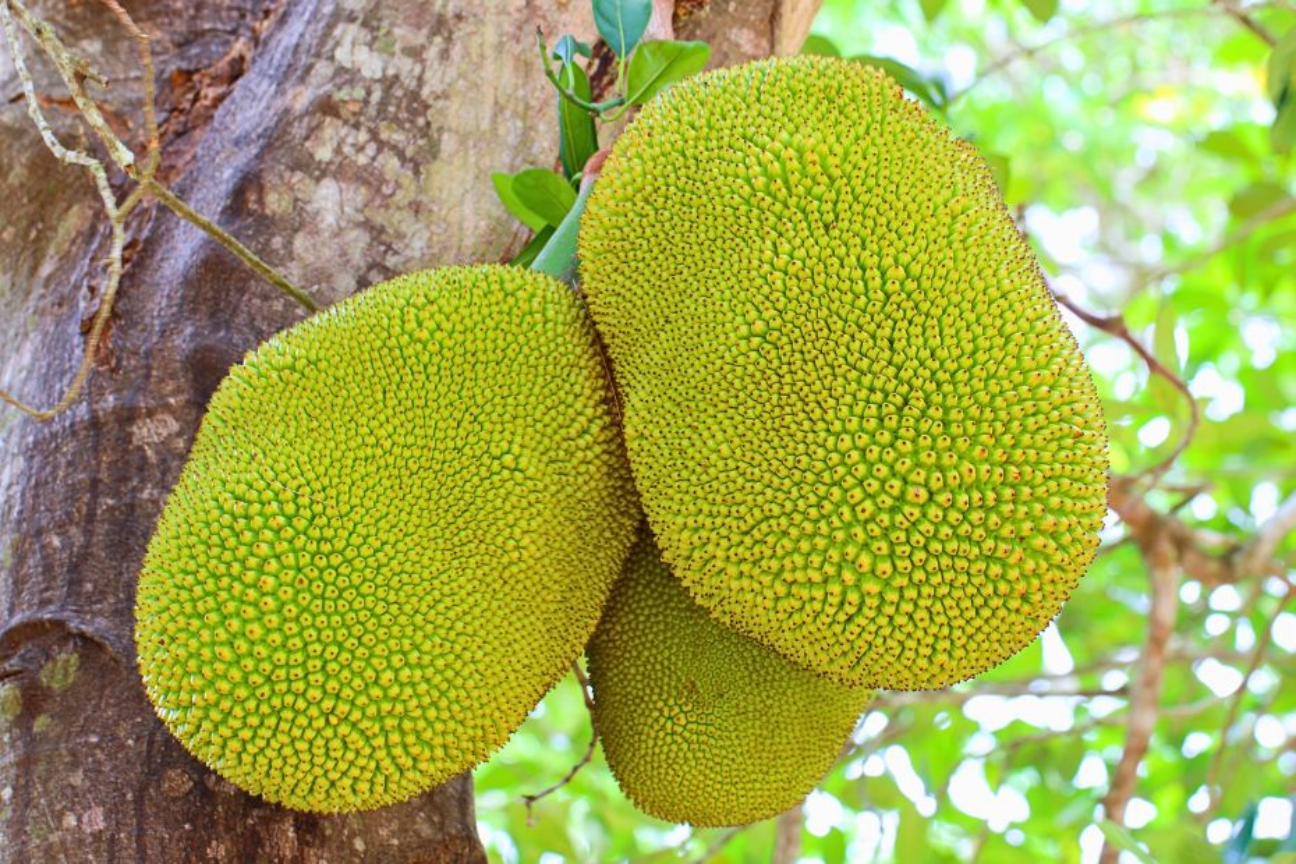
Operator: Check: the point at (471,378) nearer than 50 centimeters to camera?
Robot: No
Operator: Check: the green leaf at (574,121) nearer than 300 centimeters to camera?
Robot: Yes
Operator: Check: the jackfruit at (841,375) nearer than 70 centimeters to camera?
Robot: No
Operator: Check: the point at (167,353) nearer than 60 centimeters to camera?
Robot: No
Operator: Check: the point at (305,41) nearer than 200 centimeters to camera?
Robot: Yes
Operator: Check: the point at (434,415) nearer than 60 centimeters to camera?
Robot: No
